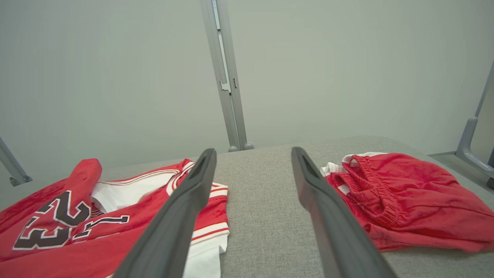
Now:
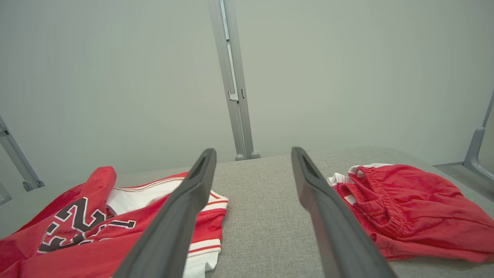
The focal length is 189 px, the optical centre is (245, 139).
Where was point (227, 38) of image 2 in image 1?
[218, 28]
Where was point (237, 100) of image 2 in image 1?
[229, 92]
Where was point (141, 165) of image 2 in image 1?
[131, 158]
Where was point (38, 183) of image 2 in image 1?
[25, 178]
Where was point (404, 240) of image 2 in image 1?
[399, 230]
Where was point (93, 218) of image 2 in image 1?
[78, 210]
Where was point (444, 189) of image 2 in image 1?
[439, 177]
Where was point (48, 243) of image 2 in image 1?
[27, 237]
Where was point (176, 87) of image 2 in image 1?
[166, 77]
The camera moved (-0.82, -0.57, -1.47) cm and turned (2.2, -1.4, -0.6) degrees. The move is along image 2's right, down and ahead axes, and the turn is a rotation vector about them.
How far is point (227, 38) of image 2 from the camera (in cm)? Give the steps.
In image 1: (218, 28)
Lens distortion: small
Without the rotation = (218, 28) rotated by (-2.2, 1.4, 0.6) degrees = (224, 38)
Disparity in x = 224 − 227 = -3 px, too small to triangulate
Estimated depth ≈ 64.2 cm
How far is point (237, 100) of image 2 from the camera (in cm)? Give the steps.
In image 1: (229, 92)
Lens distortion: small
Without the rotation = (229, 92) rotated by (-2.2, 1.4, 0.6) degrees = (234, 100)
Disparity in x = 234 − 237 = -3 px, too small to triangulate
Estimated depth ≈ 72.0 cm
